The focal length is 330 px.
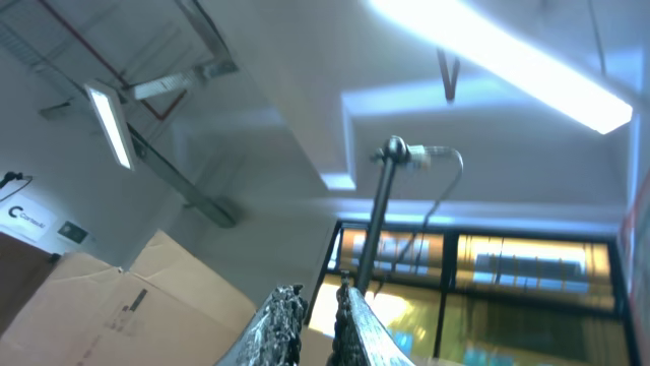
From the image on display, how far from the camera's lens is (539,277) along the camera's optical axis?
2514mm

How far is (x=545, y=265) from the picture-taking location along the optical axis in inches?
99.74

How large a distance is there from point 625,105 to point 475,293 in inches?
76.59

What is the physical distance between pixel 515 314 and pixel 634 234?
3.067ft

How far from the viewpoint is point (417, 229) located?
3.214 meters

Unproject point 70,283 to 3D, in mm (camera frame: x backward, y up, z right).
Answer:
(-808, -252, -623)

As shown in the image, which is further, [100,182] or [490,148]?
[100,182]

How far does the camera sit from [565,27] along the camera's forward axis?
1.661 meters

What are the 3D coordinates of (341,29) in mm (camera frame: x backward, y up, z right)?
(-2101, 968, 127)

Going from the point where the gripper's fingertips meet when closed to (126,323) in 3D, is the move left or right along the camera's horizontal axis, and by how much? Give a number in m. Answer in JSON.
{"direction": "left", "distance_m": 0.561}

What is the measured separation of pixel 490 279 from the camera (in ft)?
8.746

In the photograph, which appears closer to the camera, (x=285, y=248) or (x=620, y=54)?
(x=620, y=54)

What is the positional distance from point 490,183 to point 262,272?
2427 mm

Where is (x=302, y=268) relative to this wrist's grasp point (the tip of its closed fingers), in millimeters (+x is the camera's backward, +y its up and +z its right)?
(-3315, -868, -204)

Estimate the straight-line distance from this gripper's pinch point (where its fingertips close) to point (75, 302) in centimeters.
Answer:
99.0

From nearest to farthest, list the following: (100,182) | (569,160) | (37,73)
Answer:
(569,160), (37,73), (100,182)

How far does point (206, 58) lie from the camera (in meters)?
3.086

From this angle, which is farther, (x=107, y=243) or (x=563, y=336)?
(x=107, y=243)

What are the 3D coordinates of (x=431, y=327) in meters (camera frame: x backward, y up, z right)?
(-2.672, -1.192, 0.890)

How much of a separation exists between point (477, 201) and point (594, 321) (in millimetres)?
1096

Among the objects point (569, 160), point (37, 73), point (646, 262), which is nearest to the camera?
point (646, 262)

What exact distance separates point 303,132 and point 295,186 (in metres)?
1.320

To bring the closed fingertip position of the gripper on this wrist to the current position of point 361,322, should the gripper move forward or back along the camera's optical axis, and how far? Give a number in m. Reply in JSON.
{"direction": "back", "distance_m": 0.025}

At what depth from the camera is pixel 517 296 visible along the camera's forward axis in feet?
8.249

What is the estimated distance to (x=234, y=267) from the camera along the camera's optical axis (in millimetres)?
3813

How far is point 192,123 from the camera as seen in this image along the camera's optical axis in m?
4.202

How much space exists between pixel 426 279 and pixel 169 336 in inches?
92.47
